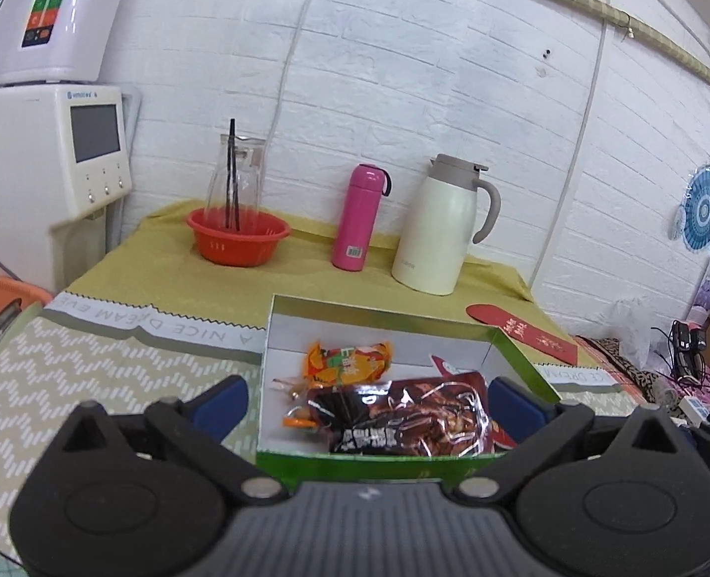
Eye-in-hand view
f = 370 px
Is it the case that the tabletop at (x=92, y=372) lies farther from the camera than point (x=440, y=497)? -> Yep.
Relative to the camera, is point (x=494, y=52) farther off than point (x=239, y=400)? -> Yep.
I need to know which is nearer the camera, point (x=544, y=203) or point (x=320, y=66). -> Point (x=320, y=66).
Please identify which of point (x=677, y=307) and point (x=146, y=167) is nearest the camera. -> Point (x=146, y=167).
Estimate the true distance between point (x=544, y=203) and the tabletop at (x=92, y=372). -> Approximately 91.3cm.
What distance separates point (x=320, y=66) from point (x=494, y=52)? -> Approximately 36.9cm.
